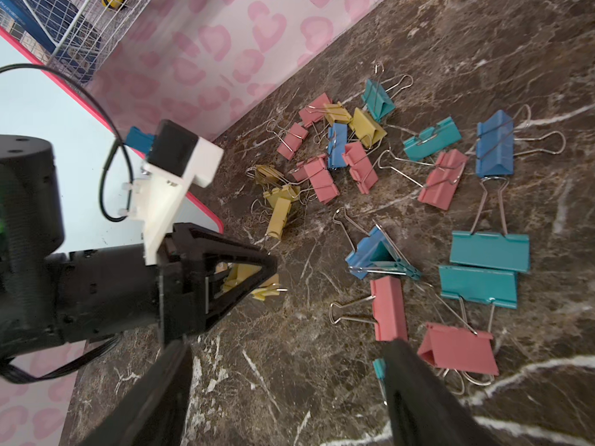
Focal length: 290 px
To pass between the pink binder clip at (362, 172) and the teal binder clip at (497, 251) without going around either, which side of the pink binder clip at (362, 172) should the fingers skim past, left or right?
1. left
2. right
2
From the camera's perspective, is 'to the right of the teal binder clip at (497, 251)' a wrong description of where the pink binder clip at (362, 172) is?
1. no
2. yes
2
